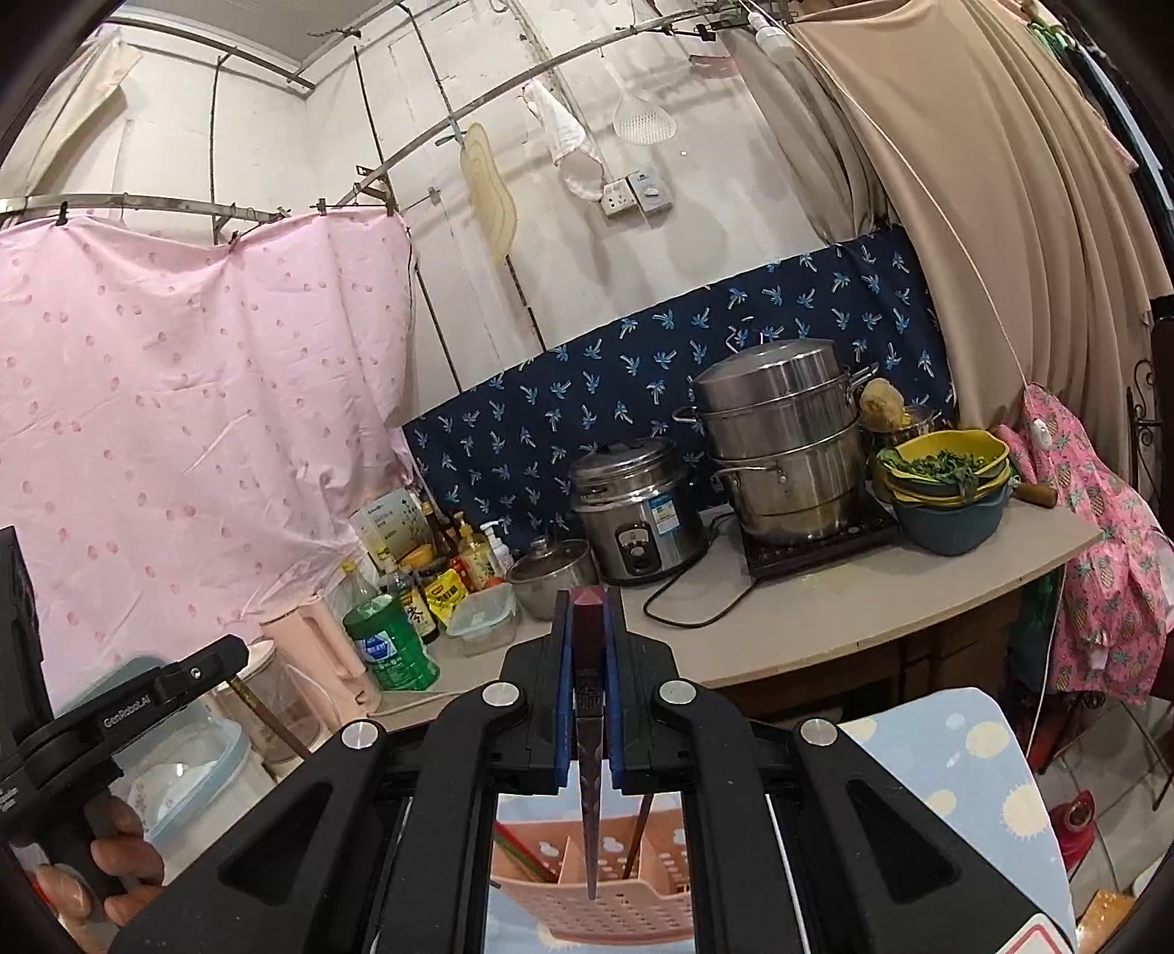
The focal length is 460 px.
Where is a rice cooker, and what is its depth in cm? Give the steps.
Pixel: (633, 505)
Edges: (584, 525), (691, 495)
Span in the image = √((691 - 584)² + (525 - 495)²) = 111 px
Physical span ≈ 22.0 cm
Depth = focal length × physical span / span in the image = 460 × 22.0 / 111 = 91.2 cm
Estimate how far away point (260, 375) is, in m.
0.815
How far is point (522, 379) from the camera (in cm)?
111.0
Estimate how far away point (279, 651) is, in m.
0.582
